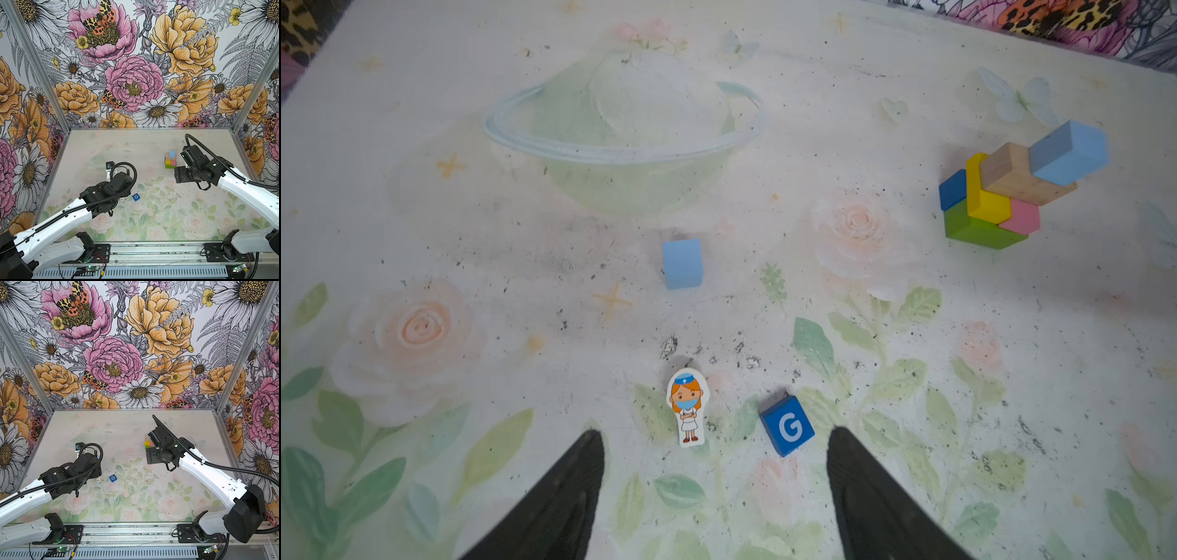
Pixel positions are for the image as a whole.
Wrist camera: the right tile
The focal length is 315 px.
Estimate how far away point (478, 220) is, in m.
0.27
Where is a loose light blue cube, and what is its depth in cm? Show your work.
Location: (683, 263)
Endpoints: (664, 266), (702, 261)
Size in the image = sqrt((702 - 664)**2 + (266 - 261)**2) = 38 px
Actual size ~ 3.0 cm
Distance = focal length * actual size / size in the image = 315 * 3.0 / 38 = 24.9 cm
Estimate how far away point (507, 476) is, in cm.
21.5
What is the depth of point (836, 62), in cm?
38.2
